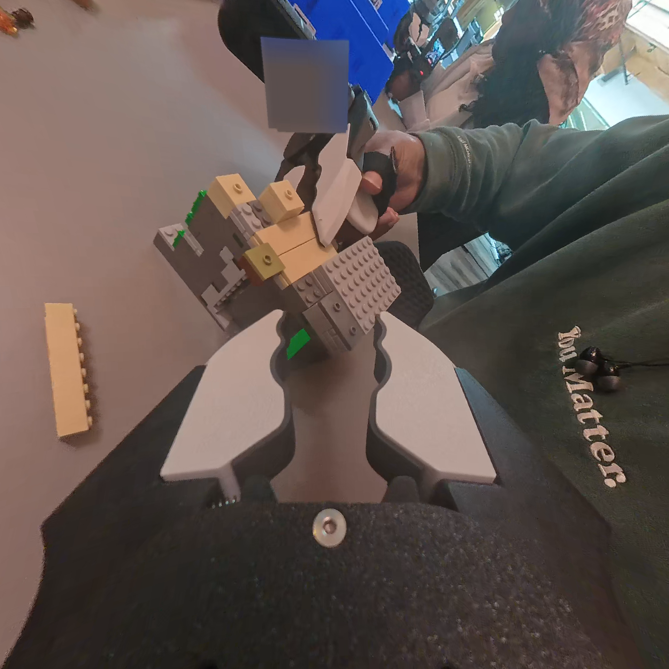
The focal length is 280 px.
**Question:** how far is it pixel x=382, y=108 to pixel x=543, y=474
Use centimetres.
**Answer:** 83cm

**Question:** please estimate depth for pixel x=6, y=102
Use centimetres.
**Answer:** 16cm

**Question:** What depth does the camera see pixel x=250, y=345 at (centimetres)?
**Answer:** 10cm

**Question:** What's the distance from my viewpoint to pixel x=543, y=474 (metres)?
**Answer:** 0.06m

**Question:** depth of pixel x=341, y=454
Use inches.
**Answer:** 10in

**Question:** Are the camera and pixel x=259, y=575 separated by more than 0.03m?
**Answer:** Yes

